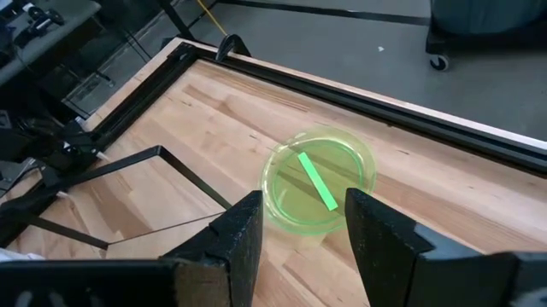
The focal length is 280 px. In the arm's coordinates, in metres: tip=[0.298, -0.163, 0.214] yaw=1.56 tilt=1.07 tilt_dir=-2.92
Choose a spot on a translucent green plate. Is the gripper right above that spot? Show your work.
Translucent green plate: pixel (338, 153)
Going straight down, the gripper lands at: (378, 302)
Offset right in the image ≈ -0.013 m
Offset up in the image ≈ 0.183 m
Image right, in the arm's axes = (cos(yaw), sin(yaw)) = (cos(1.56), sin(1.56)) = (0.011, 1.000)
Image up, in the arm's axes = (-sin(yaw), cos(yaw)) = (-1.000, 0.011)
Move = offset right * image right + offset up * image up = -0.013 * (0.011, 1.000) + 0.183 * (-1.000, 0.011) = (-0.183, -0.011) m
New position = tip + move = (0.298, -0.163) + (-0.183, -0.011) = (0.115, -0.174) m
Distance to move = sqrt((-0.183)^2 + (-0.011)^2) = 0.183 m
Lined up (within 0.02 m)? 0.183 >= 0.02, so no
